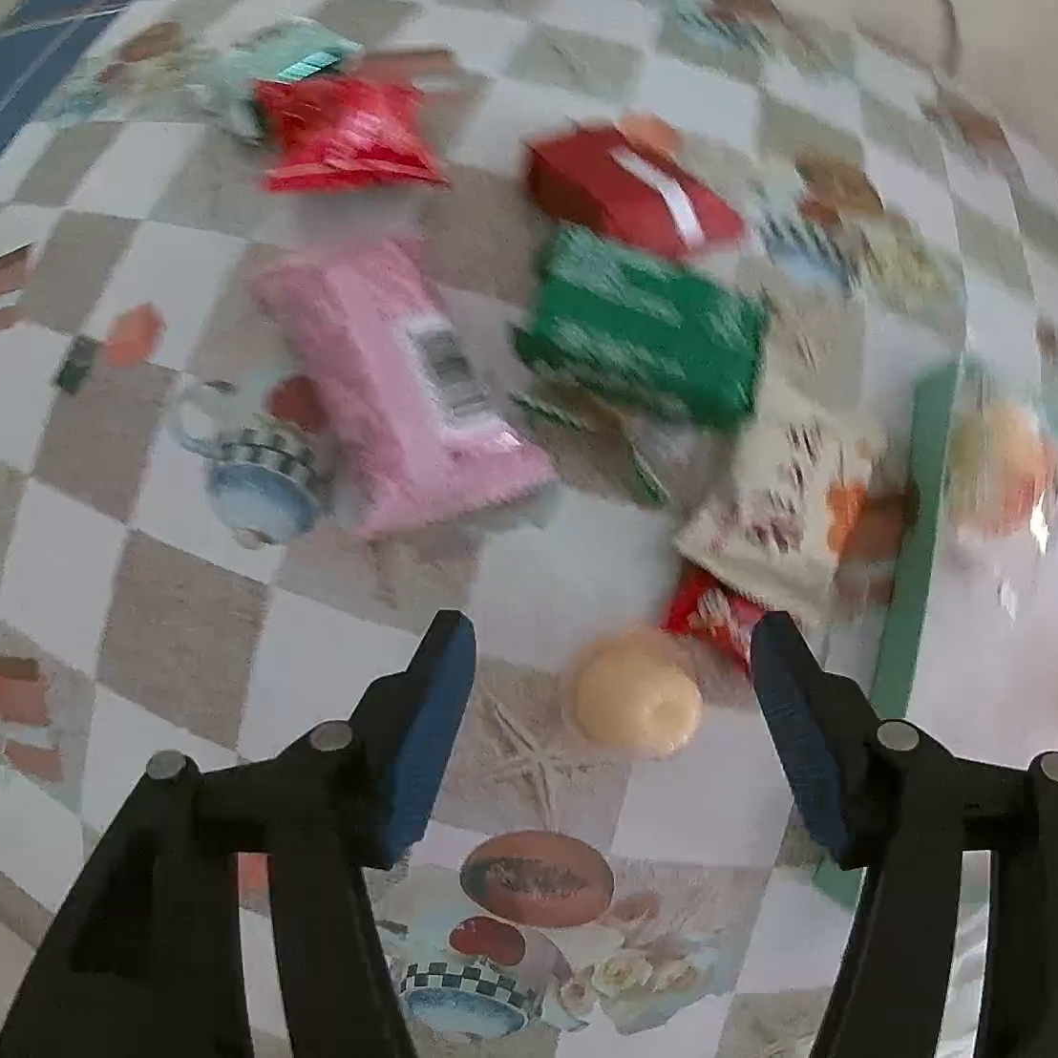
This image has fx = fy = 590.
Is the green packet at [624, 323] narrower than a width of 8.4 cm? Reply YES or NO.
YES
Pretend the robot grabs the shiny red packet at [337, 129] and brings it to the red box at [587, 176]. Does the gripper carry it left or right in the frame?
Right
If the shiny red packet at [337, 129] stays put, which way does the green packet at [624, 323] go to reach it, right or left?
Left
The shiny red packet at [337, 129] won't move. To reach it, does the green packet at [624, 323] go up or down in the image?
Up
